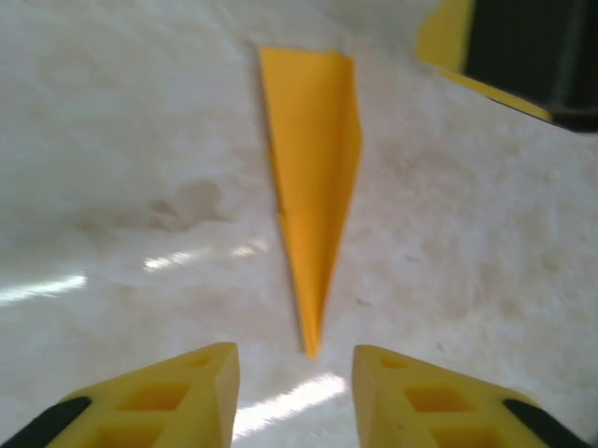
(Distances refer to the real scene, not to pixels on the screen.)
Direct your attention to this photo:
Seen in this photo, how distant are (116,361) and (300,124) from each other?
0.567 ft

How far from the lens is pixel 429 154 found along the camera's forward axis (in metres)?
0.287

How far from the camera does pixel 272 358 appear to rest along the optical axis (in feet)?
0.716

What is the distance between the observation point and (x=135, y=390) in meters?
0.069

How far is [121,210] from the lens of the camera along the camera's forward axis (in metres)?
0.189

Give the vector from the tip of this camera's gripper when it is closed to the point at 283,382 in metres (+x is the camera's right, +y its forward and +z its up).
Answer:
(-0.006, 0.126, -0.059)

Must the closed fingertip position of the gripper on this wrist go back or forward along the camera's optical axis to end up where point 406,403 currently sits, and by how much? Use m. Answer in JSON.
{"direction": "back", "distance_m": 0.031}

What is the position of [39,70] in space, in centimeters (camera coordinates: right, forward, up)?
(-12.4, 17.8, 7.7)

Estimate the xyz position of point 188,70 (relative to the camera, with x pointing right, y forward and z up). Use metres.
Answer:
(-0.060, 0.210, 0.090)

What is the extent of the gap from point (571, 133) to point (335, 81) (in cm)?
28.8

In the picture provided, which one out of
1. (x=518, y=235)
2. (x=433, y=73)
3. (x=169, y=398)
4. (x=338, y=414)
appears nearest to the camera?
(x=169, y=398)

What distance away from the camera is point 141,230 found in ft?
0.632

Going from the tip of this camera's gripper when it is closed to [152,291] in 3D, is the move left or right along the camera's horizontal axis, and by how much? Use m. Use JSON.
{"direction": "left", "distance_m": 0.074}

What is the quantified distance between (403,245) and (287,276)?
0.095 metres

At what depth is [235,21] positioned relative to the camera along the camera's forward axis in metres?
0.225

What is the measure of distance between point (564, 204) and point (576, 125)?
25.1 centimetres

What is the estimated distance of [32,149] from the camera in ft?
0.571

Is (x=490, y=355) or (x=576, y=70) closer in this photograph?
(x=576, y=70)

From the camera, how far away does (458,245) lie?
293mm

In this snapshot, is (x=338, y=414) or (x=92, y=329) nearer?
(x=92, y=329)

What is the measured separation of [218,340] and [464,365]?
19.9 cm

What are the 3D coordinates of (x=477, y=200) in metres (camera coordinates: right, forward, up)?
(0.155, 0.307, 0.023)

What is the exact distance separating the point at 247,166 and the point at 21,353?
0.146m

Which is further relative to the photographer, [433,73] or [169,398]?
[433,73]

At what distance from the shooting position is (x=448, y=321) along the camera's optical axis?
0.925 ft

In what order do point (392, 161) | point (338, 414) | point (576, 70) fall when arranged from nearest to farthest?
1. point (576, 70)
2. point (338, 414)
3. point (392, 161)

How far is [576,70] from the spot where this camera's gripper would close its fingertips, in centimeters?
12.3
